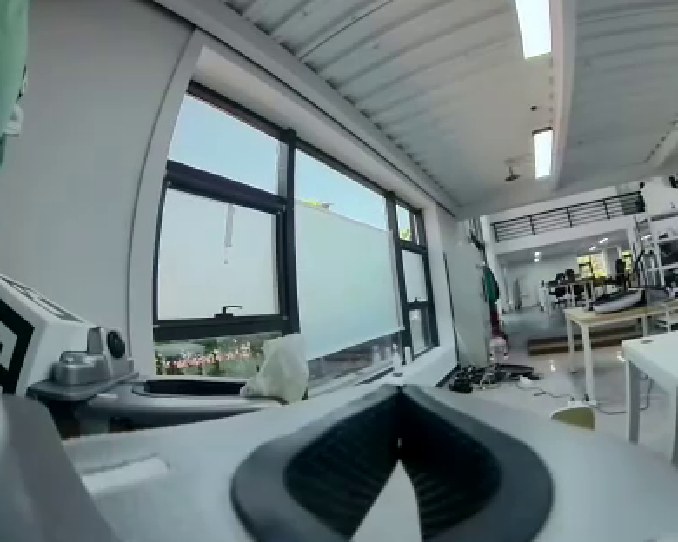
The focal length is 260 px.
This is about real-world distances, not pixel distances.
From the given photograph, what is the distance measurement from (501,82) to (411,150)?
1.31 metres

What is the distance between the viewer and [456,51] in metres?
1.44

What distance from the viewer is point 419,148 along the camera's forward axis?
279.4cm

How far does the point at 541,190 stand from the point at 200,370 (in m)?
5.06

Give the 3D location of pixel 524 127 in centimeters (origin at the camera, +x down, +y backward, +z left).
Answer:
(-163.0, -220.3, -199.4)

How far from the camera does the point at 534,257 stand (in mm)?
4469

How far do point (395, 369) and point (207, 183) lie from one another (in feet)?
7.64

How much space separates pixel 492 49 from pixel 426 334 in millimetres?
3499

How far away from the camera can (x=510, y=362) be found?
10.368 feet

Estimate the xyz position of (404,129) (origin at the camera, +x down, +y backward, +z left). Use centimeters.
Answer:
(-148.3, -245.2, -62.9)

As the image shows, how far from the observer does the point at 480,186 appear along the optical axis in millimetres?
3784

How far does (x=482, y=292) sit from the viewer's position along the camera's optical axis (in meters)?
3.46

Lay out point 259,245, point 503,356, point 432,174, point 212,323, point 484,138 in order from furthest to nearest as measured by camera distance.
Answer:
point 432,174 > point 503,356 > point 484,138 > point 259,245 > point 212,323

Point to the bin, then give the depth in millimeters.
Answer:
(574, 417), 618 millimeters

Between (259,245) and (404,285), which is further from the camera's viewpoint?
(404,285)

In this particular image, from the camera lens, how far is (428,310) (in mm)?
3703

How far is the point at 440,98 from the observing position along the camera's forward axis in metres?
1.96
